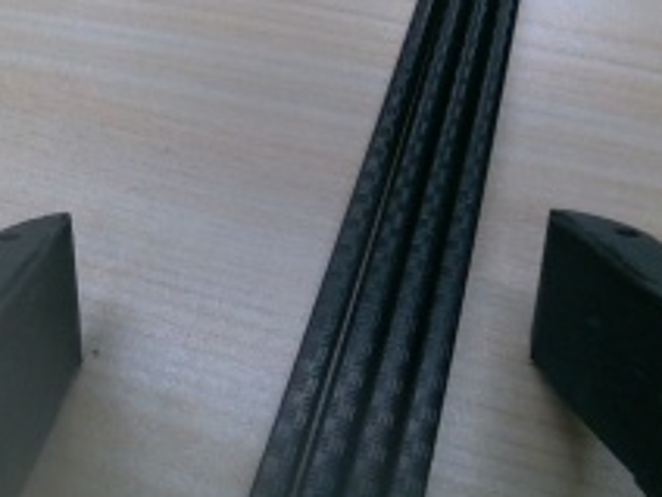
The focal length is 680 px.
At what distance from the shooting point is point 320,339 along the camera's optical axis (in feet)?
0.35

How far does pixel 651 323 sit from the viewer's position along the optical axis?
0.244 feet

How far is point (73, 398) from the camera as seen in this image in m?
0.10

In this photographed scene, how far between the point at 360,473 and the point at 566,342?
0.03 meters

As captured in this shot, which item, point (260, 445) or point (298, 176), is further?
point (298, 176)

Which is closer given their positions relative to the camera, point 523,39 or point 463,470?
point 463,470

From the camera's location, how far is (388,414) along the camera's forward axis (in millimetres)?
101

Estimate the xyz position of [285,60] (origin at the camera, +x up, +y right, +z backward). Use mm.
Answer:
(37, -9, -132)

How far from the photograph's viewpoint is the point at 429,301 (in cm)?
11.0

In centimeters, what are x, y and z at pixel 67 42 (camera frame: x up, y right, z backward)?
(4.2, -5.3, -13.0)

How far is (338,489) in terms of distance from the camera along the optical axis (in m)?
0.10

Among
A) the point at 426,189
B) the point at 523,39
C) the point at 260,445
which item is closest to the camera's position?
the point at 260,445

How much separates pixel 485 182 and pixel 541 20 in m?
0.04

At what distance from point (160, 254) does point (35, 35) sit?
0.189ft

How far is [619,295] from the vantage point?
0.08 m

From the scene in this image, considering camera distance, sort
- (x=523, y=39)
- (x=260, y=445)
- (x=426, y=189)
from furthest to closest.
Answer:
(x=523, y=39)
(x=426, y=189)
(x=260, y=445)

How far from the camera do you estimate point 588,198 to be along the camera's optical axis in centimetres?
12.4

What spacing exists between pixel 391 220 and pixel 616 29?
6.8 centimetres

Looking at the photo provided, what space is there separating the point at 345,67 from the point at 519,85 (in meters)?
0.03

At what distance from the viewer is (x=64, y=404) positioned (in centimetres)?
9.8

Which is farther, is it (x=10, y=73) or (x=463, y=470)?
(x=10, y=73)

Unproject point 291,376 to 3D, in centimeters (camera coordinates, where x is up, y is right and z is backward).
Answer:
(-1.9, -0.6, -10.3)
